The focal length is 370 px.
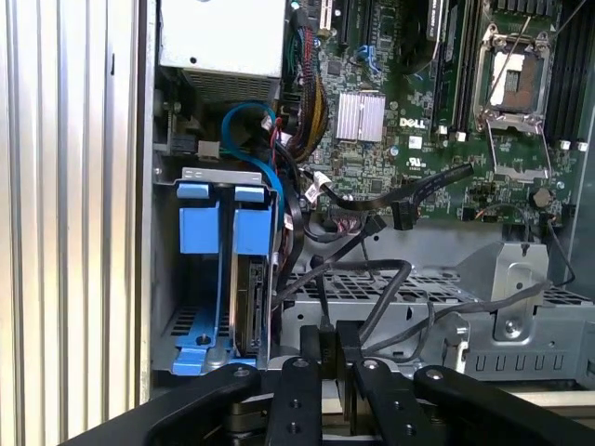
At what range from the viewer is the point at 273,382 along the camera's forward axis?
110mm

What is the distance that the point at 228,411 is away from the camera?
0.102 meters

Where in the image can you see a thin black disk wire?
(322, 295)

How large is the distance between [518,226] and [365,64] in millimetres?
238

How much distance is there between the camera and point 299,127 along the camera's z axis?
0.925ft

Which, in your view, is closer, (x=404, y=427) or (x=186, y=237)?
(x=404, y=427)

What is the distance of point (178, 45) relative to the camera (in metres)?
0.185

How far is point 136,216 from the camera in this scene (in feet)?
0.629

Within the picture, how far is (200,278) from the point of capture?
348 mm

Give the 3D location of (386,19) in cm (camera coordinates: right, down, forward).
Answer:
(8.1, -19.1, 33.7)

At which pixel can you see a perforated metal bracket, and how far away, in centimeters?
(410, 296), 30.7 centimeters

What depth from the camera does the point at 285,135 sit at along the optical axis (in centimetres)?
30.6

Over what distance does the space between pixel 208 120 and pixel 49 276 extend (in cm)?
22.4

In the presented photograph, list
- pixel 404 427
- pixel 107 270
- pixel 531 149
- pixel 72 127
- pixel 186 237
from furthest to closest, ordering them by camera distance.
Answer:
pixel 531 149
pixel 107 270
pixel 72 127
pixel 186 237
pixel 404 427

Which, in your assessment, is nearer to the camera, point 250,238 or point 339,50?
point 250,238

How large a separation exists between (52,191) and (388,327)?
0.322m

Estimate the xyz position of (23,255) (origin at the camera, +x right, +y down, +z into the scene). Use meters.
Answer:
(-0.257, 0.027, 0.341)

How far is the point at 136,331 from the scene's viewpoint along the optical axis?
20.3cm

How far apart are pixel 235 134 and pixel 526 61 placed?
11.82 inches
